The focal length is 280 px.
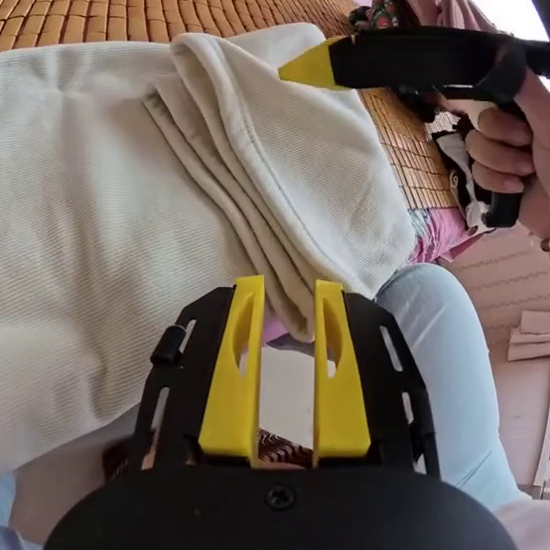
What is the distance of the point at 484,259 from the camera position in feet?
5.056

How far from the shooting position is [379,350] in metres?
0.084

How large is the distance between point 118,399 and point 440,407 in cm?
31.5

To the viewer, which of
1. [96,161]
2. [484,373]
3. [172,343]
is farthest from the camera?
[484,373]

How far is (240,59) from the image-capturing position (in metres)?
0.196

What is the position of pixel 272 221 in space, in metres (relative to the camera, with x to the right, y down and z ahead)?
(-0.002, -0.040, 0.209)

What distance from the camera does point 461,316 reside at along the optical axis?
34.3cm

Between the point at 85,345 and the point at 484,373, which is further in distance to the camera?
the point at 484,373

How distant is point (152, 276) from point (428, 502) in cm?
18.8

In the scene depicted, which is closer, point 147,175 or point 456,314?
point 147,175

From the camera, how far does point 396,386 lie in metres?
0.072

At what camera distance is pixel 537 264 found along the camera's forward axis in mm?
1241

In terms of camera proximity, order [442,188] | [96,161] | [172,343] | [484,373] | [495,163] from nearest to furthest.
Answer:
[172,343] → [495,163] → [96,161] → [484,373] → [442,188]

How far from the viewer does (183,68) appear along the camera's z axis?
0.185 m

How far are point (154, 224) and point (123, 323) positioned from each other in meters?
0.072

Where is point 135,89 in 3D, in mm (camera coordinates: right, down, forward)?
(-131, -170, 208)

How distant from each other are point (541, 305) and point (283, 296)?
6.459ft

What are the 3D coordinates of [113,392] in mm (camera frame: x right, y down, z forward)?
(-108, 77, 159)

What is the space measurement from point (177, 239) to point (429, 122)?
0.810 m

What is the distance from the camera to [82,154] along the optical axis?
0.173 meters

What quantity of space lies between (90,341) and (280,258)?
146 millimetres

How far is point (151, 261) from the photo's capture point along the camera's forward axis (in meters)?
0.184

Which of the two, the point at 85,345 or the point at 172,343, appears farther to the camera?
the point at 85,345
